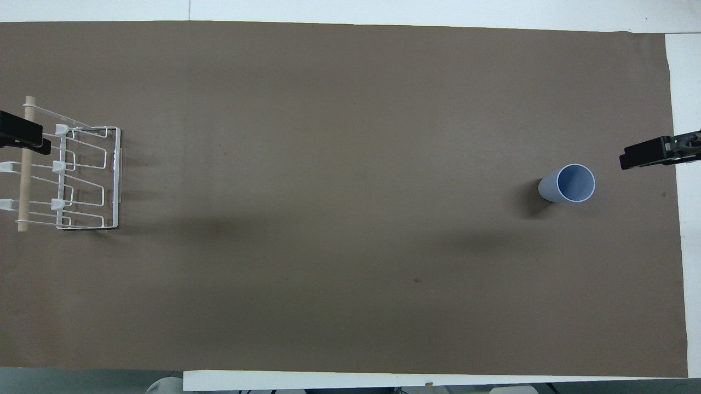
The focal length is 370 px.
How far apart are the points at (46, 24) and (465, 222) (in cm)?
109.2
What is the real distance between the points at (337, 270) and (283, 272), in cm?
12.1
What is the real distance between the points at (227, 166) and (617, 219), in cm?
89.7
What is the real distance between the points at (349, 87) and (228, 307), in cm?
57.4
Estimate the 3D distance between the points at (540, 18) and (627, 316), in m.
0.716
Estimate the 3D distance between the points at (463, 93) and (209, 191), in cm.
63.1
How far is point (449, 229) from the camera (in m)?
0.845
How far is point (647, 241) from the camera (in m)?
0.846
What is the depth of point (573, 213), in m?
0.848
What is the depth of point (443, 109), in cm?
87.5
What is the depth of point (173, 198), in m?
0.841
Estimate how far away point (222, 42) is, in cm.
88.0
